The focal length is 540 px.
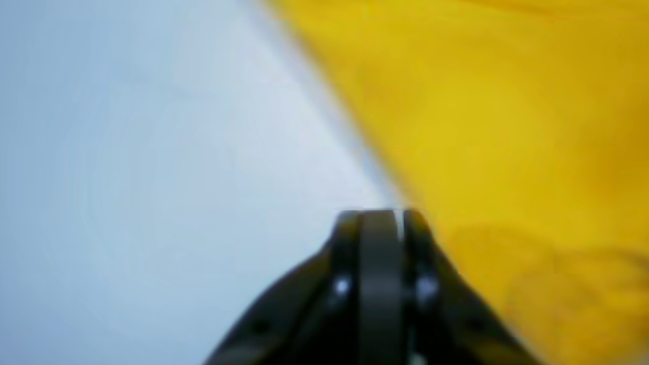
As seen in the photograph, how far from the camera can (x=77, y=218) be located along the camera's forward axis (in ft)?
0.574

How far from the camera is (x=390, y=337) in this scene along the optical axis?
0.091 metres

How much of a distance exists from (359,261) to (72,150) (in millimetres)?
117

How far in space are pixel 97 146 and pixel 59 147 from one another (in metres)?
0.013

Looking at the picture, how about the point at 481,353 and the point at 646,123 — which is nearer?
the point at 481,353

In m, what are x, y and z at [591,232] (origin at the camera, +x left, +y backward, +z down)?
(-0.077, -0.148, 0.014)

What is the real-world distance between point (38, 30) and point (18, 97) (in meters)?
0.022

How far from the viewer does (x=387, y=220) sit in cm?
11.0

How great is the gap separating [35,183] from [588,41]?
0.172m

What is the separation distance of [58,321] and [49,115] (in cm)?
6.4

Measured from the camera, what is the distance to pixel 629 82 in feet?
0.495

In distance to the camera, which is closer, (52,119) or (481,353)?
(481,353)

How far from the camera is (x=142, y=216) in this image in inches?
6.73

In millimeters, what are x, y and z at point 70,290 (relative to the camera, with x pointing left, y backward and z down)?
(79, -173, 34)

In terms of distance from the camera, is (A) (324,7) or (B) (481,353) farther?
(A) (324,7)

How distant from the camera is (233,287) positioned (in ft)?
0.538

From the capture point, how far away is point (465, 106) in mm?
158

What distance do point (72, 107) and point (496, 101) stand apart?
5.07 inches

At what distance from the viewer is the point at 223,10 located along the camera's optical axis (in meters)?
0.172

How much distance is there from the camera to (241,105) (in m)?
0.168

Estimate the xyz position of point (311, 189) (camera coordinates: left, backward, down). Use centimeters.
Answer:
(0.4, -16.3, 0.3)
